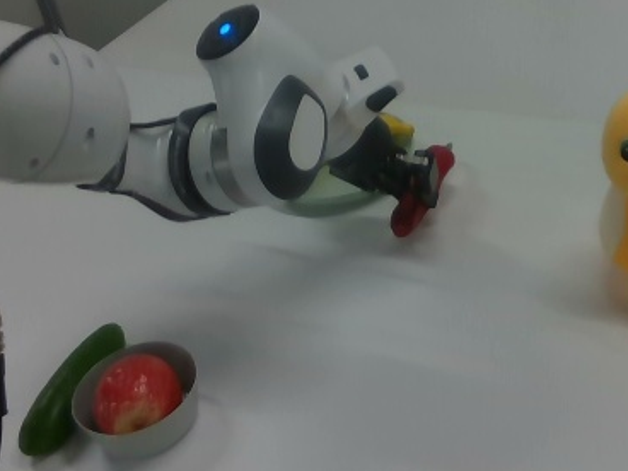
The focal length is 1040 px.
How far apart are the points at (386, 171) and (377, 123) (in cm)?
6.3
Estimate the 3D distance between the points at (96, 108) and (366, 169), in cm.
40.0
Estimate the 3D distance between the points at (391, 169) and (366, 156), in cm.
5.5
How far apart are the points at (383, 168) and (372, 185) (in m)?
0.045
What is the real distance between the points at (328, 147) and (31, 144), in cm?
37.7
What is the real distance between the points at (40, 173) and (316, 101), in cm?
29.6
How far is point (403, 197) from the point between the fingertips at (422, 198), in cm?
2.2
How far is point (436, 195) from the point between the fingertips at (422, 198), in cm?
2.7
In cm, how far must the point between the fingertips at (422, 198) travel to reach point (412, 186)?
6.4
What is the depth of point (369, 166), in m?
1.071
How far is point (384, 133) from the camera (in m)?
1.077
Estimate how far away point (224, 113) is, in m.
0.914
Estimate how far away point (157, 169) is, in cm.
93.9
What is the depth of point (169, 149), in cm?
94.2
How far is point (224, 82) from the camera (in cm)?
91.5
